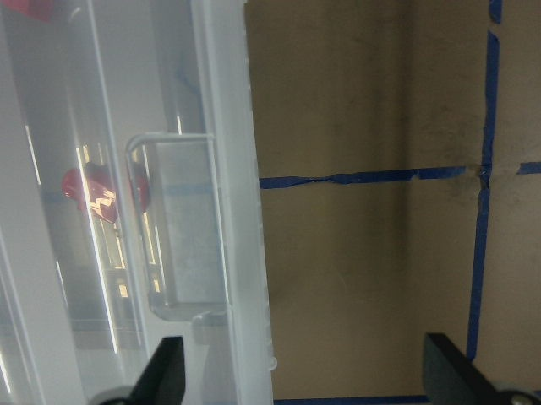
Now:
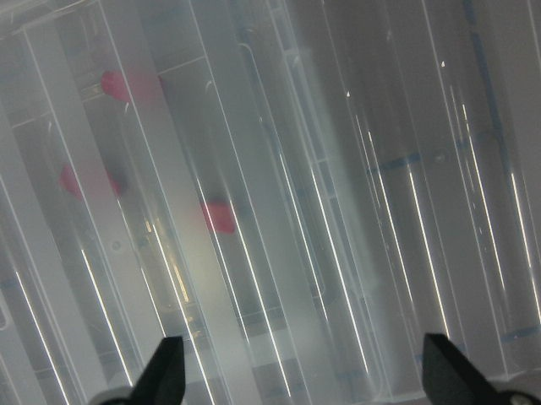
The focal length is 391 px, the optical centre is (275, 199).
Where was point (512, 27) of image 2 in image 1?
out of view
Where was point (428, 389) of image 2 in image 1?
on the gripper
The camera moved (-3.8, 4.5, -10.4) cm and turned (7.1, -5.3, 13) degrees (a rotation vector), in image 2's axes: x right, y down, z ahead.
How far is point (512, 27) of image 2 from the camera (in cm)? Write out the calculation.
Same point in image 1: out of view, so can't triangulate
Estimated depth ≈ 40.9 cm
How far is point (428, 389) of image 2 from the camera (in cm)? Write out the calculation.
Same point in image 1: it moves with the camera, so can't triangulate
Estimated depth ≈ 14.2 cm
